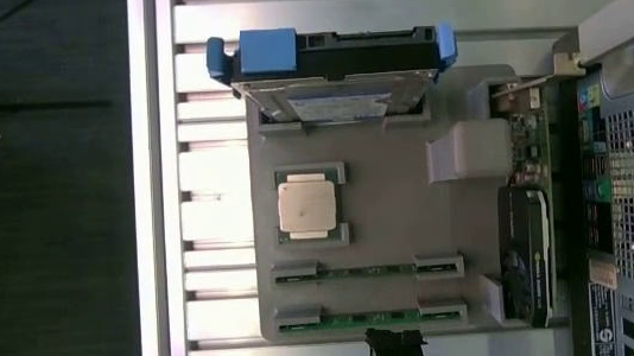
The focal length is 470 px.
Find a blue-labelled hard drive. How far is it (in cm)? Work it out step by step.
Position in the image: (329, 76)
Opposite edges: (215, 79), (442, 72)
Size in the image = √((442 − 215)² + (79 − 72)²) = 227 px
Real size ≈ 11.1 cm
Distance = focal length × real size / size in the image = 470 × 11.1 / 227 = 23.0 cm
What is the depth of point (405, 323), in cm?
35.3
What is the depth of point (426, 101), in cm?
33.7
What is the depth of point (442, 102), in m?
0.375
